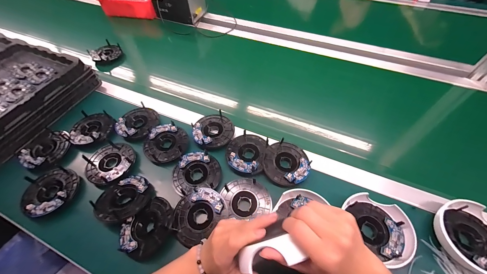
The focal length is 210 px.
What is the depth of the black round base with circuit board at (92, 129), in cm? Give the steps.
Opposite edges: (70, 130), (112, 129)
Physical size ~ 10.4 cm
Size in the image = sqrt((112 - 70)**2 + (130 - 129)**2) = 42 px
Depth = focal length * physical size / size in the image = 210 * 10.4 / 42 = 52.0 cm
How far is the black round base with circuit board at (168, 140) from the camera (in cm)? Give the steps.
Opposite edges: (143, 144), (189, 143)
Physical size ~ 10.8 cm
Size in the image = sqrt((189 - 143)**2 + (144 - 143)**2) = 46 px
Depth = focal length * physical size / size in the image = 210 * 10.8 / 46 = 49.3 cm
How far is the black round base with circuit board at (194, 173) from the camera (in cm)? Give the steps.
Opposite edges: (172, 174), (222, 174)
Physical size ~ 10.7 cm
Size in the image = 222 - 172 = 50 px
Depth = focal length * physical size / size in the image = 210 * 10.7 / 50 = 44.9 cm
